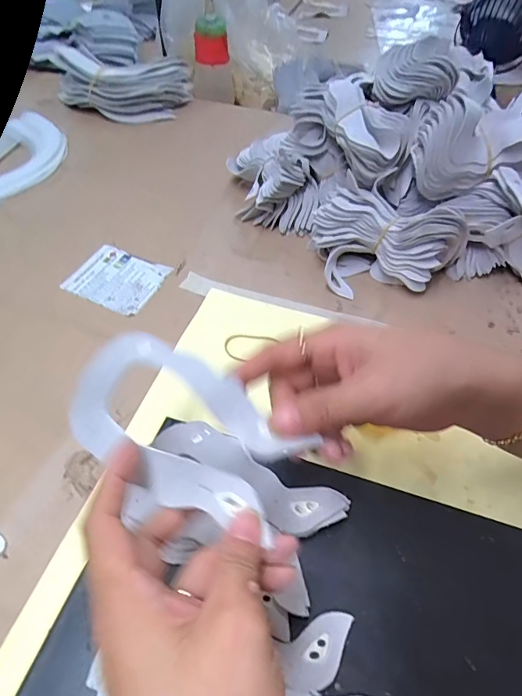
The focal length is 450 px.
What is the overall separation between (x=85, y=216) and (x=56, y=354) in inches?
8.31

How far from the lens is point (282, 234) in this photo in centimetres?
50.3

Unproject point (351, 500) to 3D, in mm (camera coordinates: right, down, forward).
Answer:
(60, 102, 299)

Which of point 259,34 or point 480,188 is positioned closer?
point 480,188

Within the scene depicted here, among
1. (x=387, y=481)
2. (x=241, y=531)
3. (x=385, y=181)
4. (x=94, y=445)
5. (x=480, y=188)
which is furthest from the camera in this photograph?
(x=385, y=181)

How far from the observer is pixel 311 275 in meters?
0.469

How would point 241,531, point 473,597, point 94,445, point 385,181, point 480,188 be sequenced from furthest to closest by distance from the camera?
point 385,181 > point 480,188 > point 473,597 > point 94,445 > point 241,531

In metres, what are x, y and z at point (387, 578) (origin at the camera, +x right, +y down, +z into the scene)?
(0.077, 0.140, 0.275)

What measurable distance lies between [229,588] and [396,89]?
0.465 meters

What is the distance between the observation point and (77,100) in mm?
656

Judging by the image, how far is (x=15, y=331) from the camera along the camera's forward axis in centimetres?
41.9

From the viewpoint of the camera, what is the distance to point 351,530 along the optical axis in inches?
11.38

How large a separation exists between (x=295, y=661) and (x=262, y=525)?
0.323 ft

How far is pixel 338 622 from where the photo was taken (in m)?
0.259

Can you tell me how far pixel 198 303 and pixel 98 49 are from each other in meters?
0.625

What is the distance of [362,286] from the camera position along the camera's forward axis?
0.456 metres

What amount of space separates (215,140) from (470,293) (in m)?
0.400

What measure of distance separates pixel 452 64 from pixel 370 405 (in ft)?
1.228

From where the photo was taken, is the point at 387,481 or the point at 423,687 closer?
the point at 423,687

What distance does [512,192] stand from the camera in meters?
0.391

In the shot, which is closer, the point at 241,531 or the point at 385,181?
the point at 241,531

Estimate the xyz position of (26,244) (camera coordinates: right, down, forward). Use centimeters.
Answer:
(-25.4, -11.3, 48.9)

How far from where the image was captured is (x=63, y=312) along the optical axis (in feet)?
1.415
